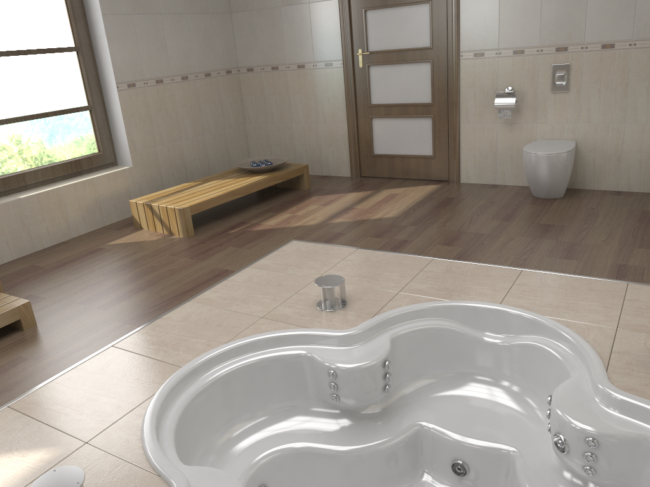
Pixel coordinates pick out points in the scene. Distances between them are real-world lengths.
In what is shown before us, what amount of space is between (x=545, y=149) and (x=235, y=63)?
3.14 m

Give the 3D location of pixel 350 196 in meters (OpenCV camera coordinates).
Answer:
(0.21, -0.39, 4.71)

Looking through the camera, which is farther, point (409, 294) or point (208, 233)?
point (208, 233)

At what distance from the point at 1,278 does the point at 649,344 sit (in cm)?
361

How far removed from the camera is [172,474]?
1.74 m

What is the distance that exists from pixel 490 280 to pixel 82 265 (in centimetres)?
256

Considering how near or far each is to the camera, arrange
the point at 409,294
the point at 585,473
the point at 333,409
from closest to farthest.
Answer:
the point at 585,473
the point at 333,409
the point at 409,294

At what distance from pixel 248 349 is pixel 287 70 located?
3.55 meters

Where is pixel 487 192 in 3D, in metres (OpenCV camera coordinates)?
(1.29, -0.41, 4.47)

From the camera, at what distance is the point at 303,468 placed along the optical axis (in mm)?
2453

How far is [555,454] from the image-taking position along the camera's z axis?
6.75 feet

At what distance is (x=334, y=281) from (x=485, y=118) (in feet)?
8.14

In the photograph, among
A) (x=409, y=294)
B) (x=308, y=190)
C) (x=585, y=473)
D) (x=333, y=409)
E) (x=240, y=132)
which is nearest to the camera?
(x=585, y=473)

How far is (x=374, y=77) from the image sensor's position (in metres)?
4.95

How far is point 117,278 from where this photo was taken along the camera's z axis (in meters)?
3.40

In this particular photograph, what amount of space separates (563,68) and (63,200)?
3.81 metres

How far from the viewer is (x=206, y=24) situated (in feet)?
17.1

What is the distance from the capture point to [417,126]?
4.89 metres

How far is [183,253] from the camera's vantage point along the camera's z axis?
3.73m

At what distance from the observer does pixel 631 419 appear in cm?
189

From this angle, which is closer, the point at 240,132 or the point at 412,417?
the point at 412,417

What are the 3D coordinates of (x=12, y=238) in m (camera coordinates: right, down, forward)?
(-2.15, -0.04, 3.88)

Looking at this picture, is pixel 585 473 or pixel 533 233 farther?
pixel 533 233
